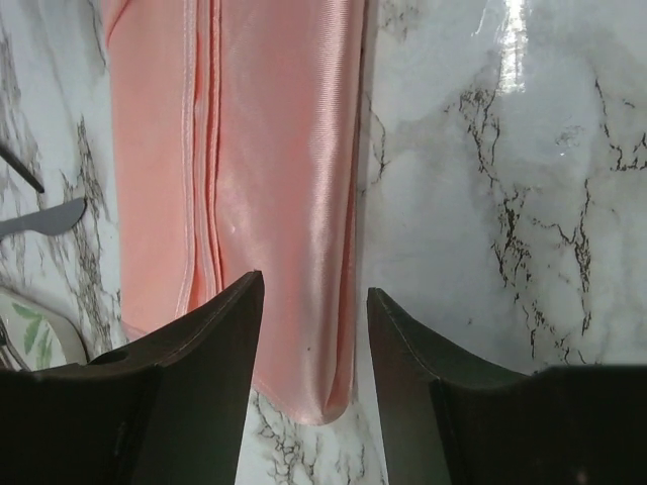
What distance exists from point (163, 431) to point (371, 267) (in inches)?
4.30

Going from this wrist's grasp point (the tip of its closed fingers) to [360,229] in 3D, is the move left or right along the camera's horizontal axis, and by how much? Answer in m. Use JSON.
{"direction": "right", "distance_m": 0.020}

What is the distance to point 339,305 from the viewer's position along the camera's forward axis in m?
0.167

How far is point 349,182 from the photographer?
6.17 inches

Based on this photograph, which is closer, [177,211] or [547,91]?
[547,91]

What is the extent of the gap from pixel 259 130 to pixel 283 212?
0.125 feet

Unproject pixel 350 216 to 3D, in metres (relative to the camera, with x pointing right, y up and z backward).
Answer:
(0.010, 0.013, -0.163)

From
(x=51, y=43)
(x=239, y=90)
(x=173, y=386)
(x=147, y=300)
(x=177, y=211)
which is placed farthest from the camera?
(x=51, y=43)

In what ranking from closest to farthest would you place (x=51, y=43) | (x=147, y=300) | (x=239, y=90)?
(x=239, y=90) → (x=147, y=300) → (x=51, y=43)

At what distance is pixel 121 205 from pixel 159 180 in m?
0.040

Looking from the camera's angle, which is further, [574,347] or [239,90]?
[239,90]

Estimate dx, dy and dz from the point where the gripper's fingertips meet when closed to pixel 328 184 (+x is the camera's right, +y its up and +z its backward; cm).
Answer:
(0.7, 4.3, -0.6)

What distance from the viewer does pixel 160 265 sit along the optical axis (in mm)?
227

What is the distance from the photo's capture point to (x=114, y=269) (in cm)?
28.1

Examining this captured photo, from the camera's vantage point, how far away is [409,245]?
153 millimetres

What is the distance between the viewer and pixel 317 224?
159 millimetres

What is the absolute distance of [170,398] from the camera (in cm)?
7.1

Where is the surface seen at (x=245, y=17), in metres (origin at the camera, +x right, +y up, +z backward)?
(-0.035, 0.100, -0.170)

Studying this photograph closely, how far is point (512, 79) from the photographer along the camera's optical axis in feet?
0.406

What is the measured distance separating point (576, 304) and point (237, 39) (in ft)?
0.558

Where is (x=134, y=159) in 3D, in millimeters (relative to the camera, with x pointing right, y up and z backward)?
(-109, 50, -224)

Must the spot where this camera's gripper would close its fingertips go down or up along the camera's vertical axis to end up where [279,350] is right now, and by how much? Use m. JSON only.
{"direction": "down", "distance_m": 0.029}

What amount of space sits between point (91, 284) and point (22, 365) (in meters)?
0.193

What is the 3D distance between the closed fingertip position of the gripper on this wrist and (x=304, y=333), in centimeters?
2.9

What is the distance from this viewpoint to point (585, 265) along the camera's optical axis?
0.398ft

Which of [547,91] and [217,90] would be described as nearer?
[547,91]
